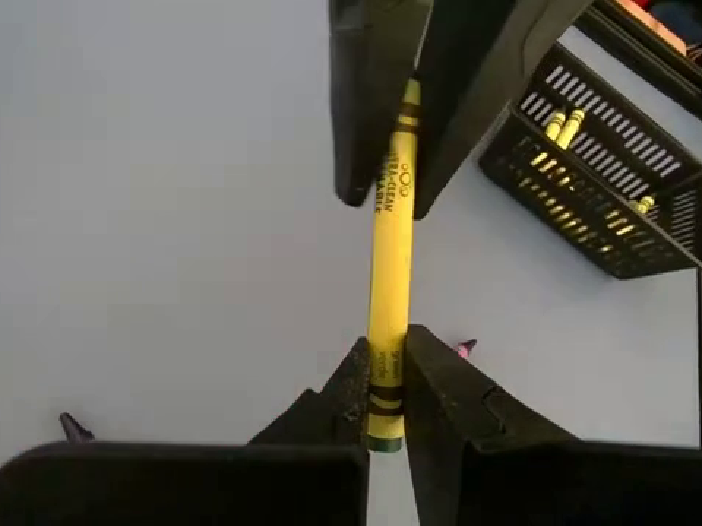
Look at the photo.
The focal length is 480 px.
Taking 20 centimeters as the threshold, is the yellow crayon seen at x=389, y=278 beyond it from the camera? Write 1 for yes and 0 for no.
=> 0
Would you say the surface at x=566, y=37 or the surface at x=416, y=89 is farther from the camera?
=> the surface at x=566, y=37
Tell me the distance from the viewpoint to the surface at x=458, y=70. Measure in cm.
=> ~9.9 centimeters
Please identify which of the surface at x=91, y=170 and the surface at x=566, y=200 is nearest the camera.
=> the surface at x=91, y=170
